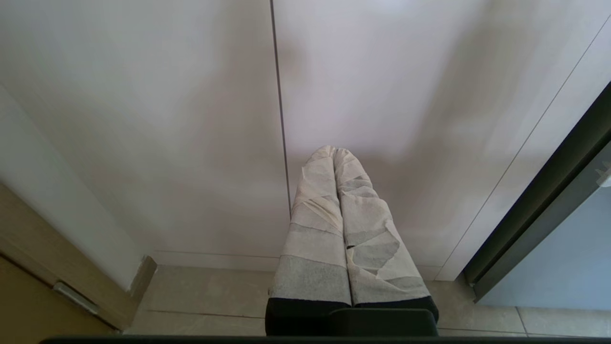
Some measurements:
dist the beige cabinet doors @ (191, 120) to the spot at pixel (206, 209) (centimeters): 28.5
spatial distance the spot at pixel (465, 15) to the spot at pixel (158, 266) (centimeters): 108.6
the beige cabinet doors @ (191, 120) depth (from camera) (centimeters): 57.1
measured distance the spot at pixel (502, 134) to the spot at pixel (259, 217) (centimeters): 56.2
